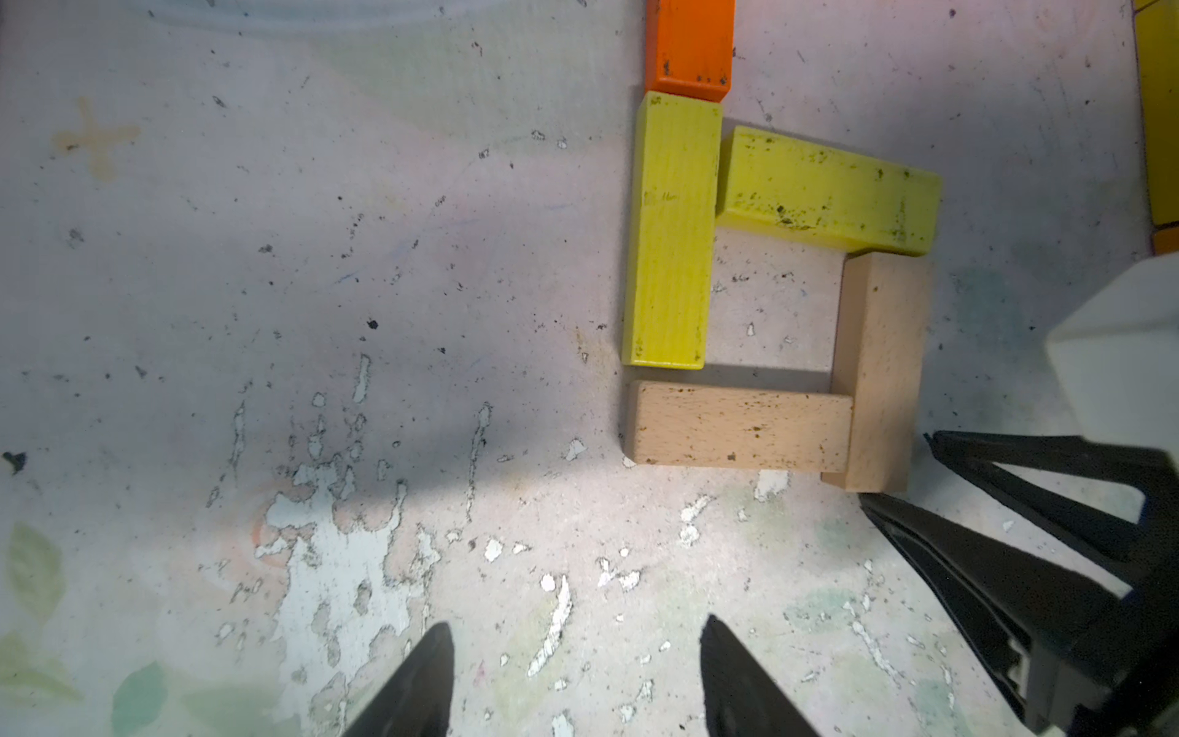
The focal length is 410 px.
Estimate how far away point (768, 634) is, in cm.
18.0
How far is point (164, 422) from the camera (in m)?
0.140
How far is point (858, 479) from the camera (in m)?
0.167
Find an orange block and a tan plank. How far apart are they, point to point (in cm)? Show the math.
Orange block: at (689, 26), depth ≈ 14.2 cm
Tan plank: at (689, 425), depth ≈ 15.4 cm
Gap in the image plane ≈ 13.0 cm
Depth gap = 15.4 − 14.2 = 1.2 cm
Distance = √(gap in the image plane² + depth gap²) = √(13.0² + 1.2²) = 13.1 cm
